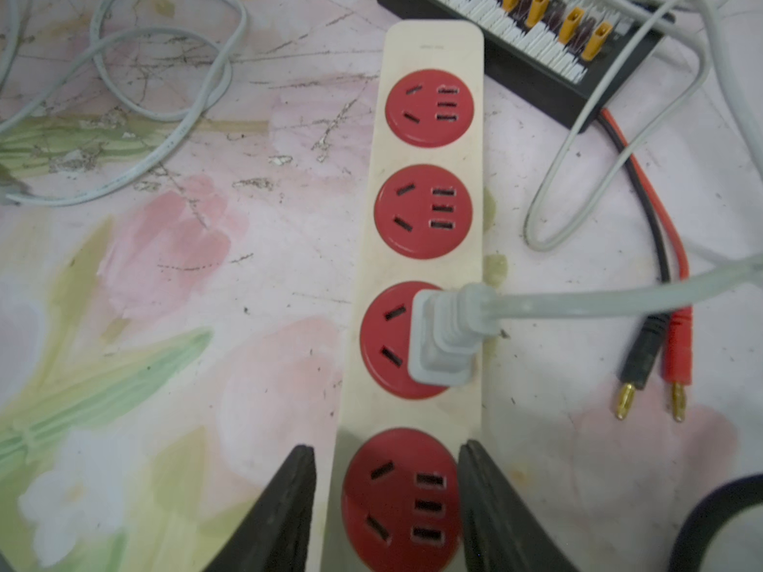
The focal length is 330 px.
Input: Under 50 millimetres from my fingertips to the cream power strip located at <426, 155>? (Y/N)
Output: N
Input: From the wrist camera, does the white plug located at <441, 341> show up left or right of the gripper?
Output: right
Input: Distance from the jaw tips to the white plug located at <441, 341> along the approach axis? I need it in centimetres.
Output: 0.6 centimetres
